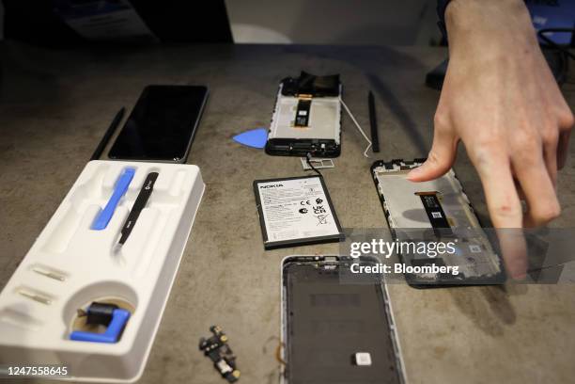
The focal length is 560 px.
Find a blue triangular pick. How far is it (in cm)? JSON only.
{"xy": [253, 137], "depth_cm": 59.3}
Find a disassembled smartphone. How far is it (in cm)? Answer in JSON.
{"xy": [436, 225], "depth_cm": 47.9}
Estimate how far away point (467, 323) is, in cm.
42.5
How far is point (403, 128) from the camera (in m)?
0.601
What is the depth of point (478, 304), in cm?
43.4
